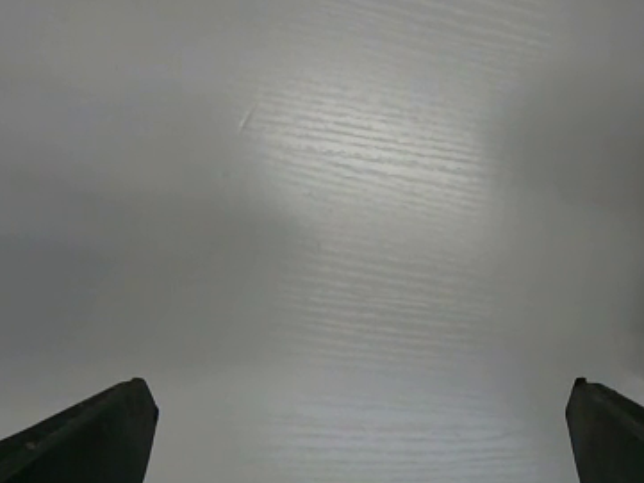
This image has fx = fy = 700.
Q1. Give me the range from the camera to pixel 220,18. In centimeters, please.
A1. Around 24.9 centimeters

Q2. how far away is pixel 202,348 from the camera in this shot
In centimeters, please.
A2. Around 27.0 centimeters

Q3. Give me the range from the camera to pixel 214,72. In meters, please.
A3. Around 0.252 meters

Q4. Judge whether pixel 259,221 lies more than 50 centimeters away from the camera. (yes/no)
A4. No

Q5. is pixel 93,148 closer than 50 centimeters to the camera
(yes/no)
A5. Yes

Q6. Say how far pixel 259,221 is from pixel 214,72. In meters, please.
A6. Around 0.055 meters

